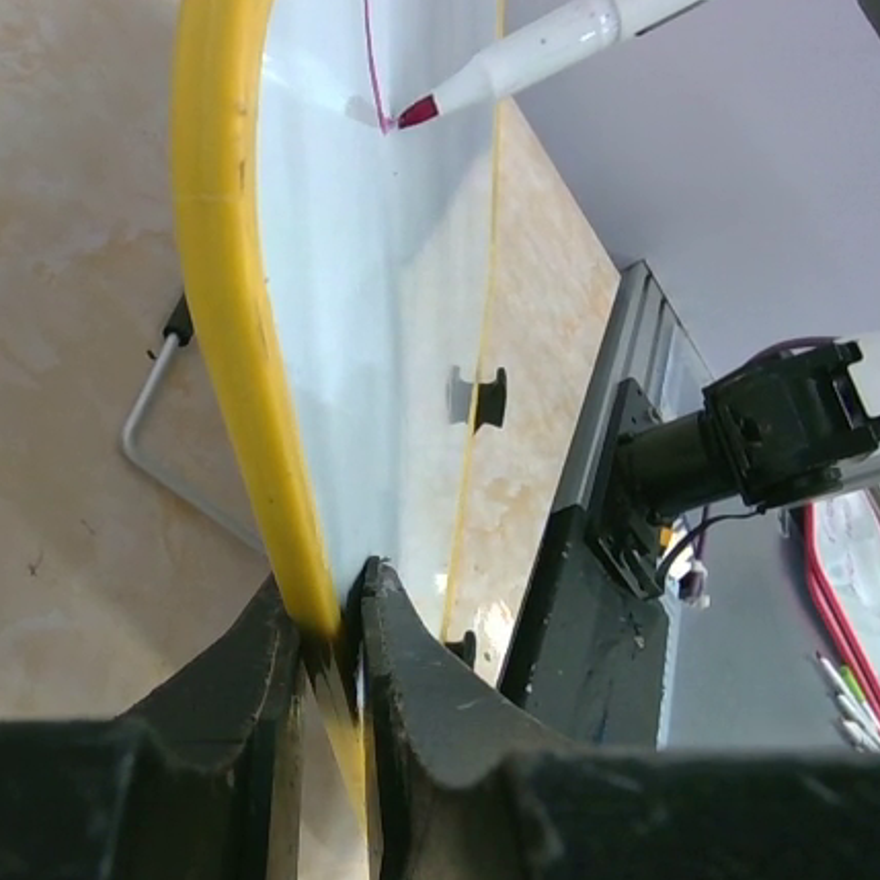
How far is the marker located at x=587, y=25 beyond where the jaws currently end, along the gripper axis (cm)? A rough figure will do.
5 cm
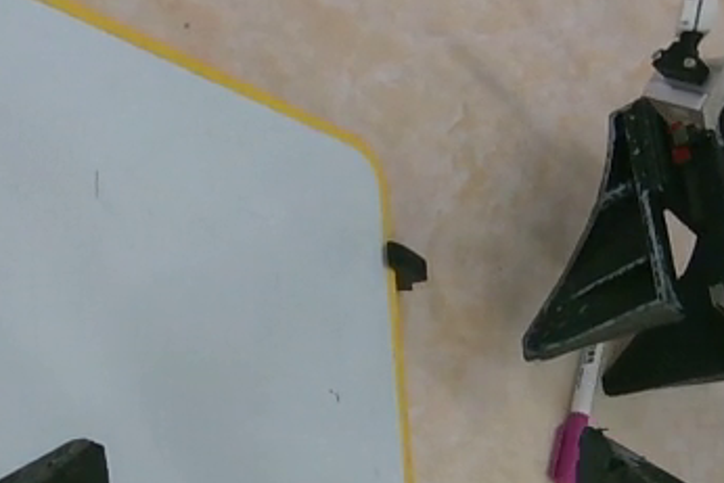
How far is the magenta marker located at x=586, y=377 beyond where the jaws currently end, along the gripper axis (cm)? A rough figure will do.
21 cm
